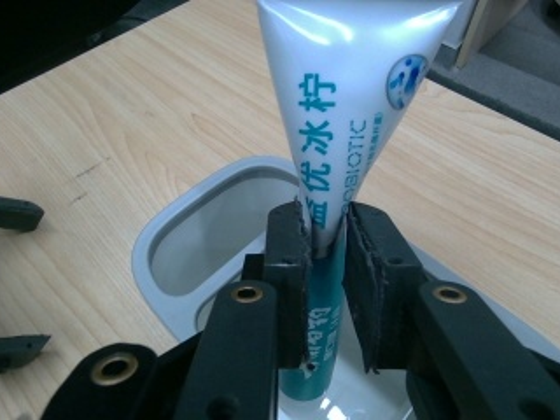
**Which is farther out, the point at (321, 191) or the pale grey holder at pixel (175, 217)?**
the pale grey holder at pixel (175, 217)

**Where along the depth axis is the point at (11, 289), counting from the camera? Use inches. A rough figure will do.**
approx. 10 in

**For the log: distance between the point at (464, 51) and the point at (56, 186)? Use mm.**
approx. 1312 mm

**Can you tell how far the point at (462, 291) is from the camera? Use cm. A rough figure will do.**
approx. 7 cm

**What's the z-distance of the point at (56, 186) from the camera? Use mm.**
approx. 296 mm

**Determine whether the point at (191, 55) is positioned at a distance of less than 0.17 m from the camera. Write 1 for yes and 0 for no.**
0

